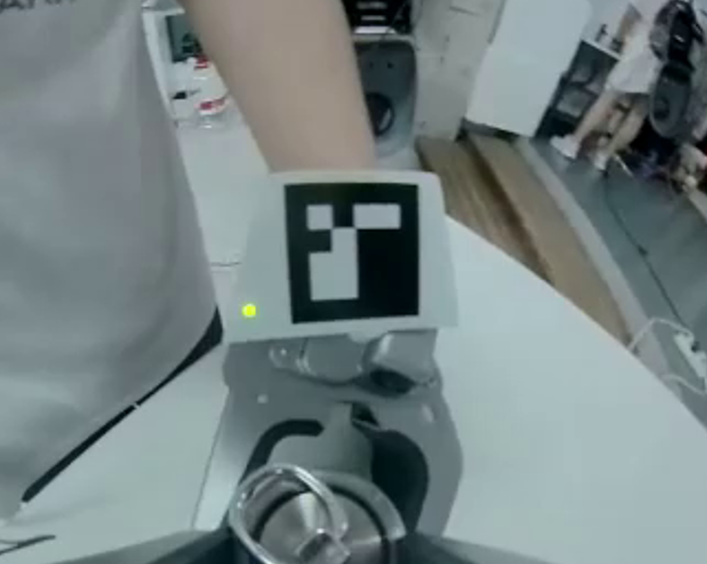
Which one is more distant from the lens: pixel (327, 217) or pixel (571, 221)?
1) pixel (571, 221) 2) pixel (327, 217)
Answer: 1
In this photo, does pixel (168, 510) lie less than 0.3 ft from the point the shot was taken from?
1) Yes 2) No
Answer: 2
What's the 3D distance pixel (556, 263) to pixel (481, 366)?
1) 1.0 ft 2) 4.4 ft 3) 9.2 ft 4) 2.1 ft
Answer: 2
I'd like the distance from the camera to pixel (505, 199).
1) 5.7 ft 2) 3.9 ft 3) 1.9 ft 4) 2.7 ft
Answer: 1
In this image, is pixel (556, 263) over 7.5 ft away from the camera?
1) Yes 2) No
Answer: 2
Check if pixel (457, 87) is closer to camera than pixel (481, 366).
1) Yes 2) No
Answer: 2
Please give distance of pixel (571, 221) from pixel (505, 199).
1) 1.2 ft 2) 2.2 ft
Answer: 1
